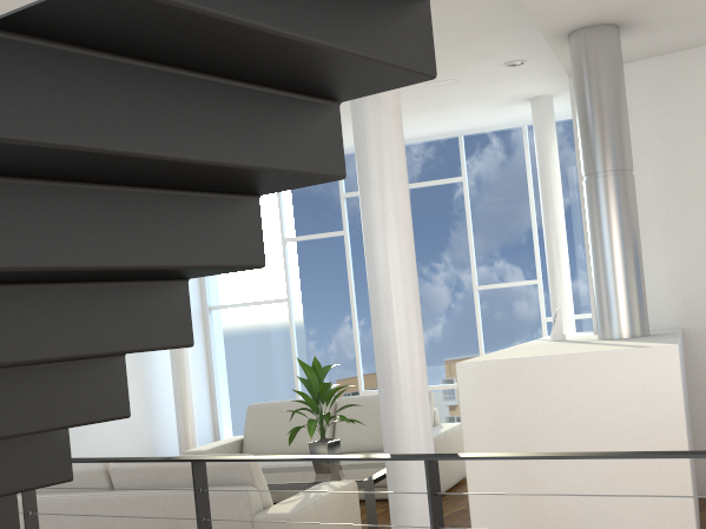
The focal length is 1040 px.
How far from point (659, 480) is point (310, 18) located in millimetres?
2278

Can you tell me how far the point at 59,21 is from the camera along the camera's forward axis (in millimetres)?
1548

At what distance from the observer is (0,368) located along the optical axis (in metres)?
2.35

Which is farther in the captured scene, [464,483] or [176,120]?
[464,483]

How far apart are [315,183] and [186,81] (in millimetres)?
486

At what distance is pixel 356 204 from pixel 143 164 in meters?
6.65

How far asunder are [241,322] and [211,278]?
18.0 inches

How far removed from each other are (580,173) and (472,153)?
8.97ft

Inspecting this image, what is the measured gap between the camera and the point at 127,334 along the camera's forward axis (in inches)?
93.1

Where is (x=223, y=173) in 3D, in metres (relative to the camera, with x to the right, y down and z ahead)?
(-0.25, -0.18, 2.04)

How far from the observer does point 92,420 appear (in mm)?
2558

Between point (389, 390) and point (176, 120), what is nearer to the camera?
point (176, 120)

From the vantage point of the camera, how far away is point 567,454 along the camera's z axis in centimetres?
209

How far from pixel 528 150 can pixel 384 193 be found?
17.1 feet

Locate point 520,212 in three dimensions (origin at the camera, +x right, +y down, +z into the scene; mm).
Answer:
(1283, -395, 8077)

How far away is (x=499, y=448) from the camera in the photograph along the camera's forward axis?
3618 millimetres

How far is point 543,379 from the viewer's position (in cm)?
358

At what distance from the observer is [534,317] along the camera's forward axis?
802 centimetres

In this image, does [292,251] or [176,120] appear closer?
[176,120]

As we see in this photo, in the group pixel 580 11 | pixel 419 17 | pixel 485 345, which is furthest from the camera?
pixel 485 345

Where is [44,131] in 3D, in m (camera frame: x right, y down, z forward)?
(-0.47, -0.20, 1.61)

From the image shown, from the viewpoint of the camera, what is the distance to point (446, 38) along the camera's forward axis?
5326 mm

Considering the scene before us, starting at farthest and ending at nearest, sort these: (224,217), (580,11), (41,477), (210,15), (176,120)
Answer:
(580,11) > (41,477) > (224,217) > (176,120) > (210,15)
